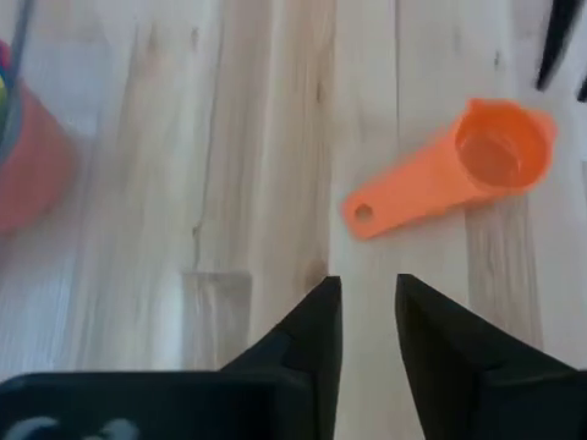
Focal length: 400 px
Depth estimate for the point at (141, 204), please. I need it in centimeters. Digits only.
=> 24.0
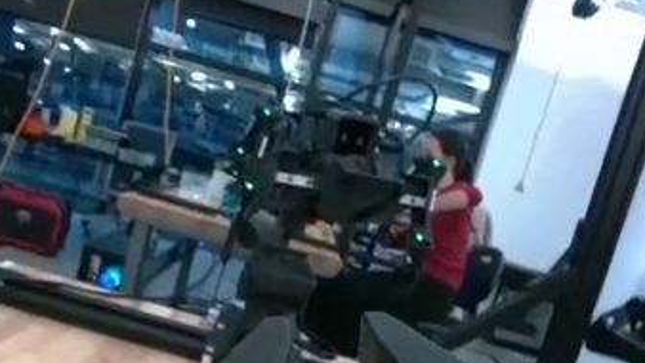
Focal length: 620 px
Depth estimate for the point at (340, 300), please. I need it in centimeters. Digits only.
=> 232.9
